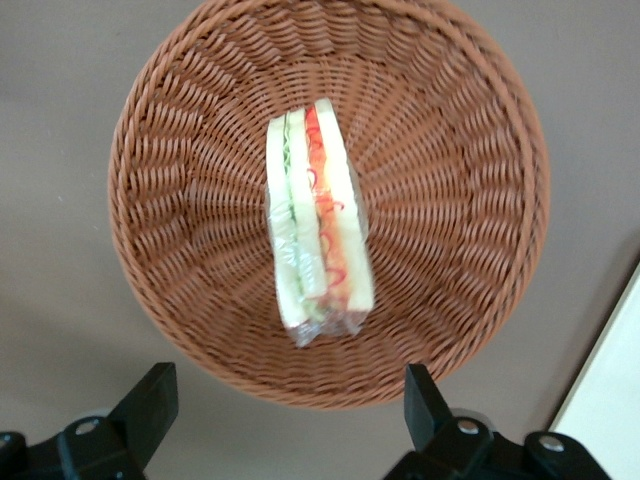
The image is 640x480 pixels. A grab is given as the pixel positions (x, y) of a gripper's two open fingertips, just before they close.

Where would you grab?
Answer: [[265, 283], [389, 263]]

